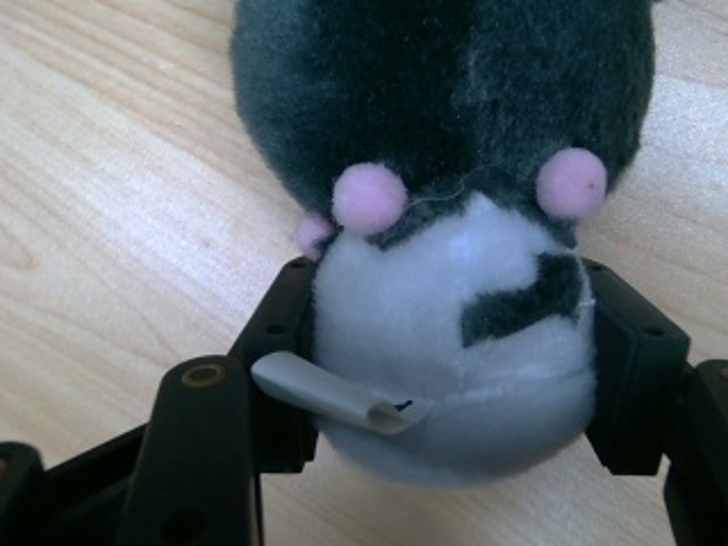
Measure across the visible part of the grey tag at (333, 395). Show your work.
Real size ≈ 2.4 cm
Edge pixels: (253, 367), (412, 423)
Size in the image = √((412 − 253)² + (423 − 367)²) = 169 px
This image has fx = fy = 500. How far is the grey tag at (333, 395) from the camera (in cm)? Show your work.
Depth = focal length × real size / size in the image = 500 × 2.4 / 169 = 7.1 cm
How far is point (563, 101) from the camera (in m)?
0.07
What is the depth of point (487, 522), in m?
0.12
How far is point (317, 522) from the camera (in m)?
0.13
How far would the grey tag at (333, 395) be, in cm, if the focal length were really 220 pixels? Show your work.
Depth = focal length × real size / size in the image = 220 × 2.4 / 169 = 3.1 cm
